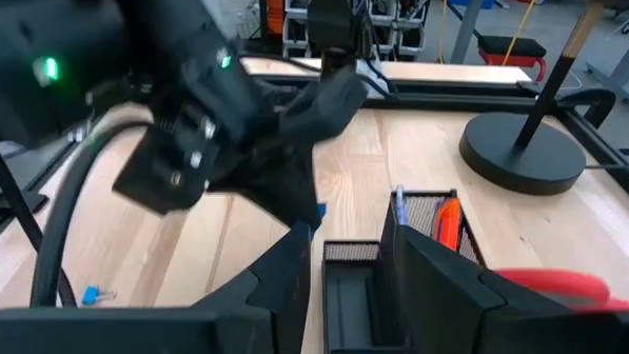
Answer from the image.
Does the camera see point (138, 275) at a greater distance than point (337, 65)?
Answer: nope
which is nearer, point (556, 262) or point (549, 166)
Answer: point (556, 262)
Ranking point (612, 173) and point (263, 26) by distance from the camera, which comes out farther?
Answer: point (263, 26)
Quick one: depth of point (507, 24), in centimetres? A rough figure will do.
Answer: around 311cm
